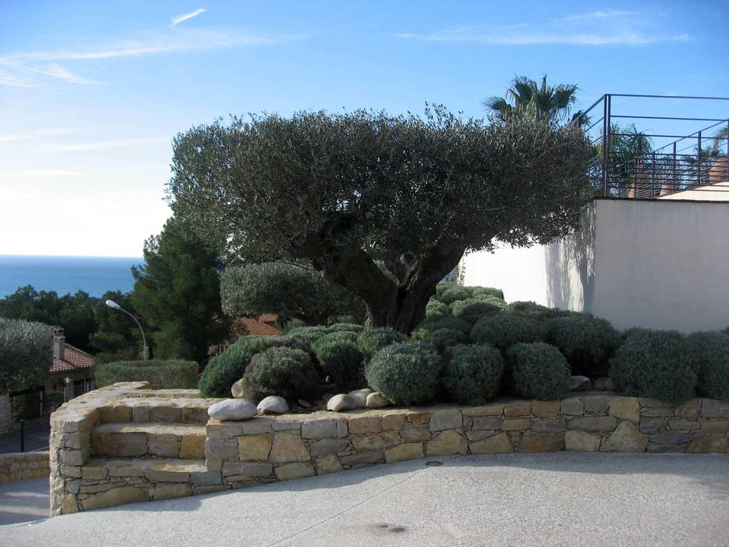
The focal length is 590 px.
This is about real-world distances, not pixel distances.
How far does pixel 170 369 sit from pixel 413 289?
11.7 m

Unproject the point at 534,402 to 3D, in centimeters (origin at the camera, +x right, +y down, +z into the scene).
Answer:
(191, 144, 661)

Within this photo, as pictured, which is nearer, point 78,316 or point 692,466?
point 692,466

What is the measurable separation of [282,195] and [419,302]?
3.44m

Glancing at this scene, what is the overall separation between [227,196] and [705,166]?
8943mm

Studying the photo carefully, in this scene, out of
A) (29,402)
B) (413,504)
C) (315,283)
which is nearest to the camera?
(413,504)

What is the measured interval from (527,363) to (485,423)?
2.75 feet

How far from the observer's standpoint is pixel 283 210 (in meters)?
7.81

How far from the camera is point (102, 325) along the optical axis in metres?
32.1

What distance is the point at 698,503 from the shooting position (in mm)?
5113

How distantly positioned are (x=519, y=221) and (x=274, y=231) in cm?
362

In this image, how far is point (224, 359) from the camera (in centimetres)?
784

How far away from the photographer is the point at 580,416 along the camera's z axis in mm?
6602

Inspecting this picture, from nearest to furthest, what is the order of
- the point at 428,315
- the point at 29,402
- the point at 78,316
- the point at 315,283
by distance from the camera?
the point at 428,315 → the point at 315,283 → the point at 29,402 → the point at 78,316

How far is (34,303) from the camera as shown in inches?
1411

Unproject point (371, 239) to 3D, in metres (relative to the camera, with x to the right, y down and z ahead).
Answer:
(0.10, -0.50, 8.72)

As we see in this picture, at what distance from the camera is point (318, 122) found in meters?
8.11

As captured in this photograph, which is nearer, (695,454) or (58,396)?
(695,454)

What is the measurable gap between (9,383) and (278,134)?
40.9ft

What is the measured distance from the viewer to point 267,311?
17.6 meters

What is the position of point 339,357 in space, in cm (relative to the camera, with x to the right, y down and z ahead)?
(-33, 111, 775)

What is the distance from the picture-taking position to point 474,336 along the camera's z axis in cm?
784

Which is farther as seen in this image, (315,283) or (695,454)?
(315,283)
